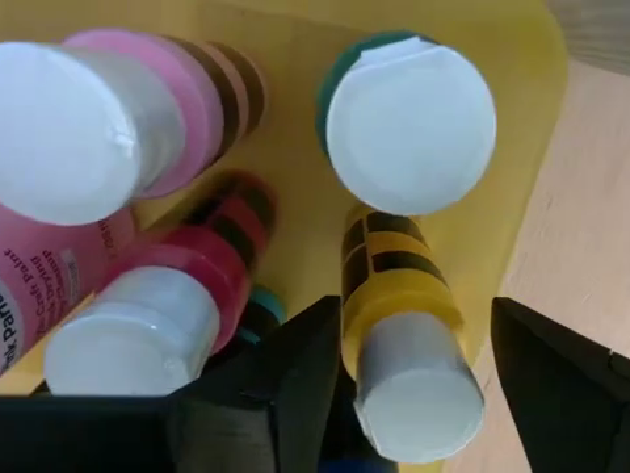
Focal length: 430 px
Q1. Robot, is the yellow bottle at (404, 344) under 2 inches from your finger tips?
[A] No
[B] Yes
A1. [B] Yes

